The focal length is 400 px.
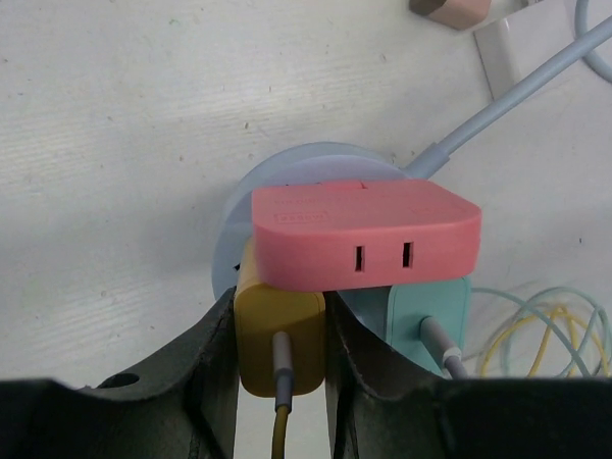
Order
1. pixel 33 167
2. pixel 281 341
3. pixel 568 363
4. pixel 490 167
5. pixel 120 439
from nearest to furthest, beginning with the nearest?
pixel 120 439, pixel 281 341, pixel 33 167, pixel 490 167, pixel 568 363

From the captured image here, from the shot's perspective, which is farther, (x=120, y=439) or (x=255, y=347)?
(x=255, y=347)

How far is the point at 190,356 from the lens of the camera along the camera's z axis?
0.088 metres

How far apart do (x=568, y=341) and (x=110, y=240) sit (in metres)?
0.370

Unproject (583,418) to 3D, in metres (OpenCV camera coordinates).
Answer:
(0.022, 0.015, 0.032)

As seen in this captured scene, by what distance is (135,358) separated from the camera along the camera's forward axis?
249 mm

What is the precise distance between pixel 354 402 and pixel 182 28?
0.227 meters

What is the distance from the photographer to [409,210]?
0.112 m

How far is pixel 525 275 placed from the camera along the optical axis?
317 mm

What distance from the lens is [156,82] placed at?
0.228 m

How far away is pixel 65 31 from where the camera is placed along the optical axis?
0.213 metres

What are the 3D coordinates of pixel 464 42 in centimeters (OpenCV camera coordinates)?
(11.0, -13.0, 27.3)

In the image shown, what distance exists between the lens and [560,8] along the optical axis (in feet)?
0.842

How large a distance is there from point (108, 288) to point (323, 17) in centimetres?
21.2

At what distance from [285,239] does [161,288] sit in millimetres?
173

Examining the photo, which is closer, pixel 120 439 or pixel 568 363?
pixel 120 439

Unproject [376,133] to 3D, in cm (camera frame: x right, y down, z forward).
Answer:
(4.8, -6.5, 26.7)

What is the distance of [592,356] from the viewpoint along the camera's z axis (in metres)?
0.349

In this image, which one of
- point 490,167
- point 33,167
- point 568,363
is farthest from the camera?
point 568,363

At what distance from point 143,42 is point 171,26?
0.061ft

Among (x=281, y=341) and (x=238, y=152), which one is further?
(x=238, y=152)

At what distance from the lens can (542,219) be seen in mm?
312

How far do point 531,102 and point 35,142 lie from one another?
13.02 inches
